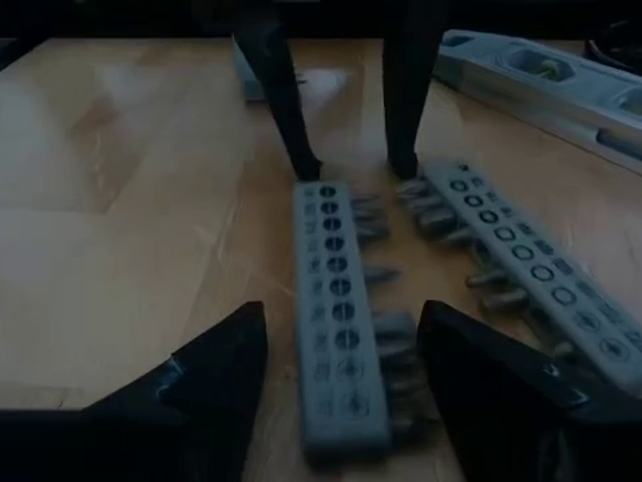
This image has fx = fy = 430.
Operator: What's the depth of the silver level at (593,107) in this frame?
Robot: I'd estimate 16.5 cm.
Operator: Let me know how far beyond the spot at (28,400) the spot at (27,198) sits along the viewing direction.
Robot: Roughly 5.6 cm farther from the camera.
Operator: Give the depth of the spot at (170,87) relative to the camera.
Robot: Looks like 22.0 cm.
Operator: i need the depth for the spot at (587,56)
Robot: Roughly 21.7 cm from the viewpoint.
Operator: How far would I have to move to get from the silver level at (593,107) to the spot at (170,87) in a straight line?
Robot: That's roughly 18.8 cm.
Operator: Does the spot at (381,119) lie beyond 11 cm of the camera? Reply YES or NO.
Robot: YES
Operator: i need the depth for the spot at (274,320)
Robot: Close to 11.7 cm.
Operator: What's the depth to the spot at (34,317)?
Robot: 11.8 cm or so.
